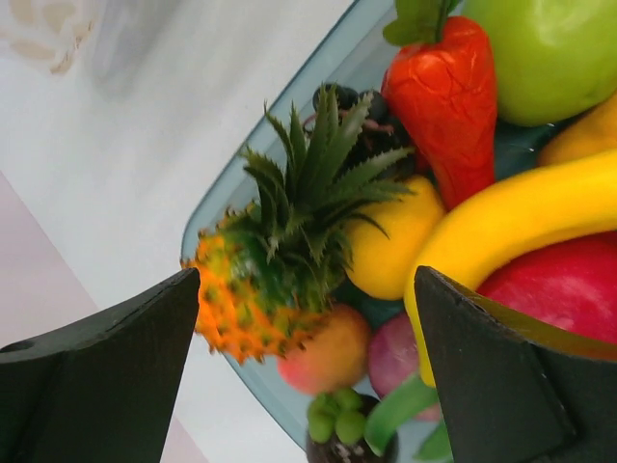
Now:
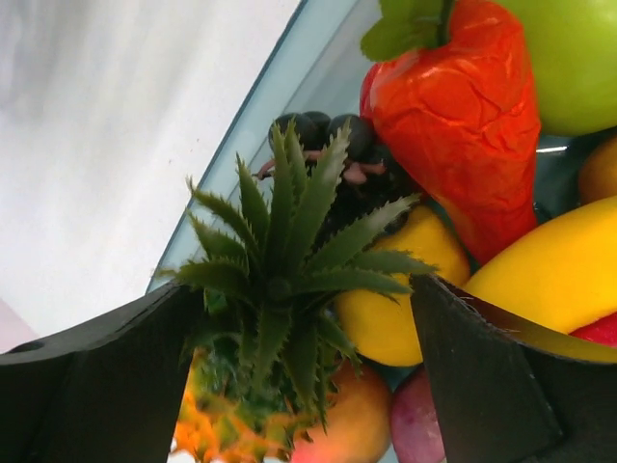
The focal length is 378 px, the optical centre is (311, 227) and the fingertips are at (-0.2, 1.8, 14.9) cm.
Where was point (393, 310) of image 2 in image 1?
[384, 245]
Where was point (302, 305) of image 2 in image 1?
[319, 219]
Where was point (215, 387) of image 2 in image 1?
[243, 275]
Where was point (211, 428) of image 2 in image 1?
[233, 310]
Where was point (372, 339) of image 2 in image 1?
[363, 269]
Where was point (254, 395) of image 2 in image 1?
[271, 287]
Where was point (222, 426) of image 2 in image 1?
[242, 310]
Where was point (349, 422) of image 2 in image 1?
[335, 346]
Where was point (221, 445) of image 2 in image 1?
[239, 325]
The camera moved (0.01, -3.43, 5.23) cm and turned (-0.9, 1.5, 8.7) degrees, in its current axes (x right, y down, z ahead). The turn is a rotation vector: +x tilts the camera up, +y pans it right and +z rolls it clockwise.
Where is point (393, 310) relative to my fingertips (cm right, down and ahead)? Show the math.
Same point in image 1: (384, 245)
Lens distortion: small
Without the rotation = (384, 245) rotated by (0.9, -1.5, -8.7) degrees = (375, 229)
Parallax in y = 229 - 310 = -81 px
Pixels from centre = 229 - 227 = 2 px
Depth = (focal length × move down - pixels from centre × move ahead) / parallax = (378 × (-3.43) - 2 × 5.23) / (-81) = (-1296.54 - 10.46) / (-81) = -1307 / (-81) = 16.1 cm
Right of the camera = (x - centre x) × depth / focal length = (393 - 311) × 16.1 / 378 = 3.5 cm
Down from the camera = (y - centre y) × depth / focal length = (310 - 227) × 16.1 / 378 = 3.5 cm
Offset = (right, down, depth) - fingertips = (3.5, 3.5, 16.1) - (-0.2, 1.8, 14.9) = (3.7, 1.7, 1.2) cm
Would closing now pinch that exact spot? no
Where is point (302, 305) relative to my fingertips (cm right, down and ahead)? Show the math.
Same point in image 1: (319, 219)
Lens distortion: small
Without the rotation = (319, 219) rotated by (0.9, -1.5, -8.7) degrees = (307, 213)
Parallax in y = 213 - 305 = -92 px
Pixels from centre = 213 - 227 = -14 px
Depth = (focal length × move down - pixels from centre × move ahead) / parallax = (378 × (-3.43) - (-14) × 5.23) / (-92) = (-1296.54 - (-73.22)) / (-92) = -1223.32 / (-92) = 13.3 cm
Right of the camera = (x - centre x) × depth / focal length = (302 - 311) × 13.3 / 378 = -0.3 cm
Down from the camera = (y - centre y) × depth / focal length = (305 - 227) × 13.3 / 378 = 2.7 cm
Offset = (right, down, depth) - fingertips = (-0.3, 2.7, 13.3) - (-0.2, 1.8, 14.9) = (-0.1, 0.9, -1.6) cm
Would closing now pinch that exact spot? yes
